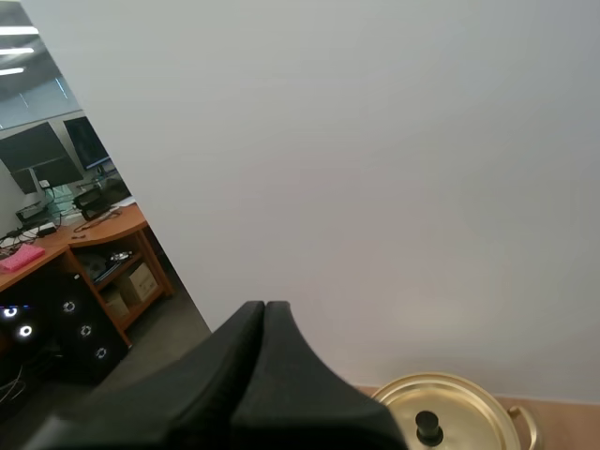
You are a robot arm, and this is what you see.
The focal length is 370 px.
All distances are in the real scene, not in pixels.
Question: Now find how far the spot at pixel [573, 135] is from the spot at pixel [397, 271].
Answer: roughly 219 mm

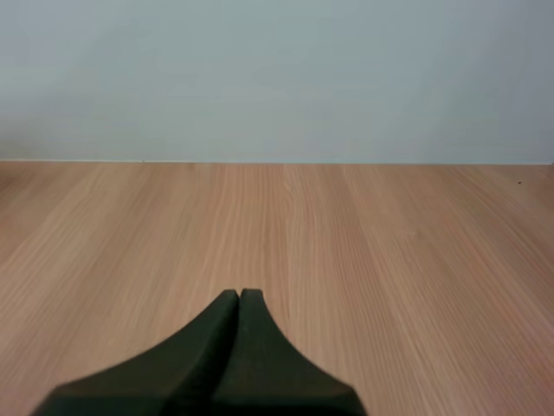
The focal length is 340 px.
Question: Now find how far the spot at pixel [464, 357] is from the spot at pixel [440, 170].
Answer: roughly 302 mm

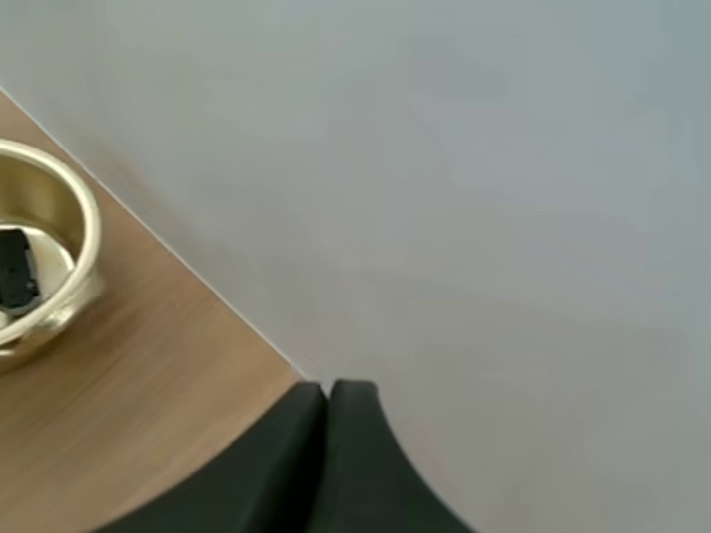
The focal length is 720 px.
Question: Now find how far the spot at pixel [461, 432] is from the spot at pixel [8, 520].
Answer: roughly 268 mm

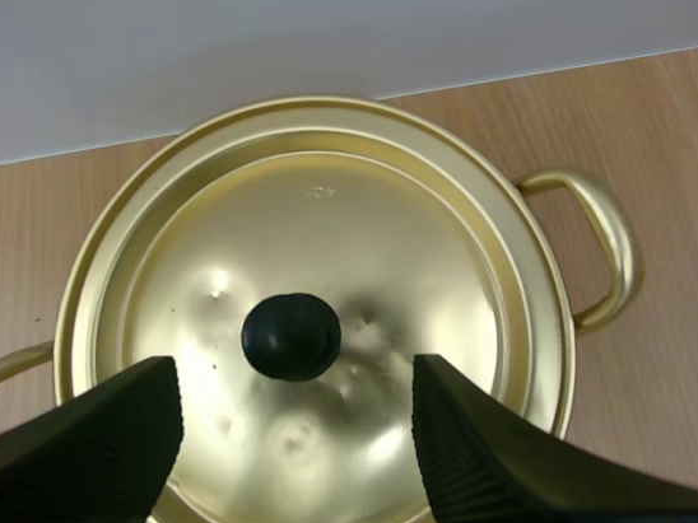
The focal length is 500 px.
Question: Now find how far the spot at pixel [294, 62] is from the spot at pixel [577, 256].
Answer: roughly 155 mm

